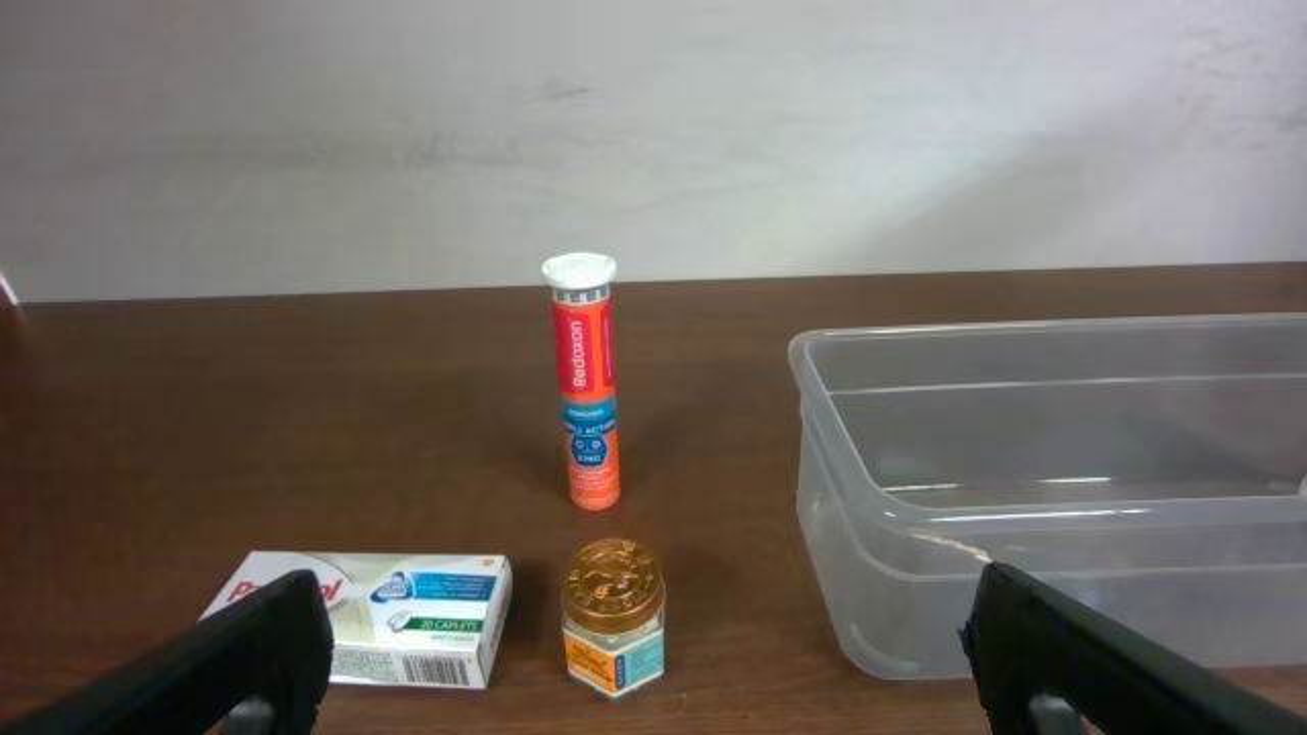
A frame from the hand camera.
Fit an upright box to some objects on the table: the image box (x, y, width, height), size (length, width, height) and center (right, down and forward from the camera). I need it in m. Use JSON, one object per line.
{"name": "small jar with lid", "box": [564, 539, 102, 159], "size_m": [0.037, 0.034, 0.052], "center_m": [-0.015, 0.103, 0.259]}

